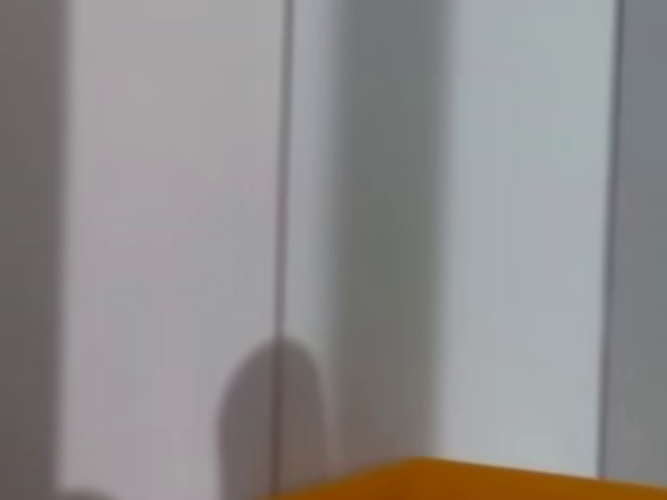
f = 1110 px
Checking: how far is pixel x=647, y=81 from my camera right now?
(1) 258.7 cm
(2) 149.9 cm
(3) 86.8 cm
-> 3
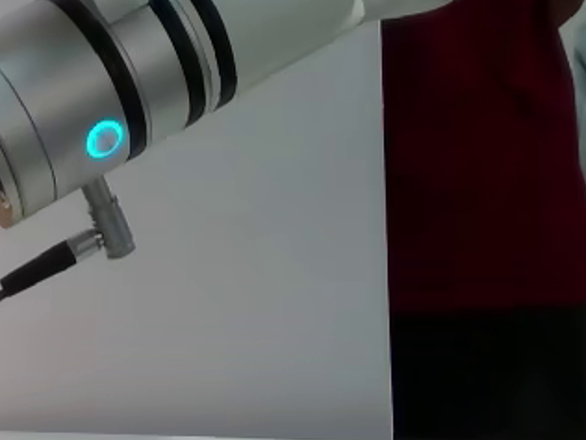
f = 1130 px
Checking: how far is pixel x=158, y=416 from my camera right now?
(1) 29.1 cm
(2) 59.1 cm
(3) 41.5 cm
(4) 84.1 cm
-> 4
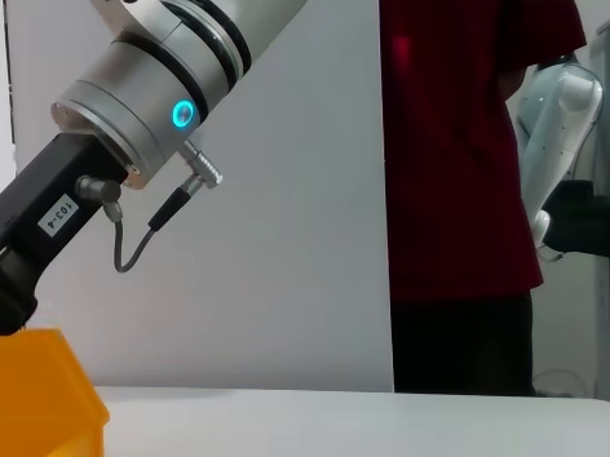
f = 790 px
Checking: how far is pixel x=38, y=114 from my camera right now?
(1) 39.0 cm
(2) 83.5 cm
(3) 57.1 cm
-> 2
